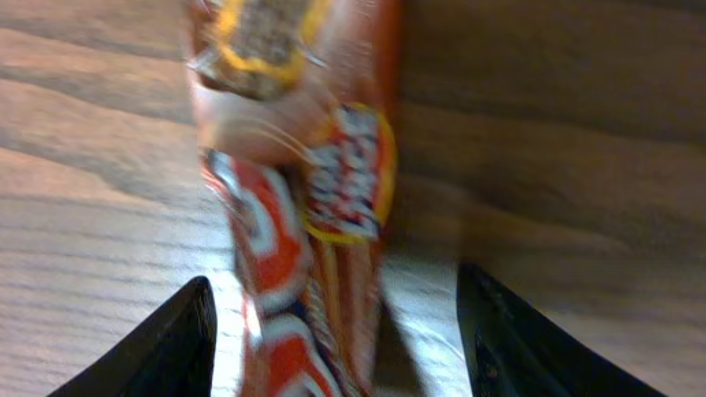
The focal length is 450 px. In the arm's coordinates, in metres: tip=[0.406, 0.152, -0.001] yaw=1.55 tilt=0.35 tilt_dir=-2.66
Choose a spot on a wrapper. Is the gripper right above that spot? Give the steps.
Wrapper: pixel (290, 199)
Going straight down, the gripper lands at: (323, 311)
Gap right in the image ≈ -0.004 m
Gap up in the image ≈ 0.028 m
Image right, in the arm's axes = (cos(yaw), sin(yaw)) = (cos(1.55), sin(1.55)) = (0.021, 1.000)
Image up, in the arm's axes = (-sin(yaw), cos(yaw)) = (-1.000, 0.021)
Move = gap right × image right + gap up × image up = -0.004 × (0.021, 1.000) + 0.028 × (-1.000, 0.021) = (-0.028, -0.003) m
Target = tip + move = (0.406, 0.152) + (-0.028, -0.003) = (0.378, 0.149) m
Length of the move = √((-0.028)² + (-0.003)²) = 0.028 m
Lined up (within 0.02 m)? 0.028 ≥ 0.02, so no
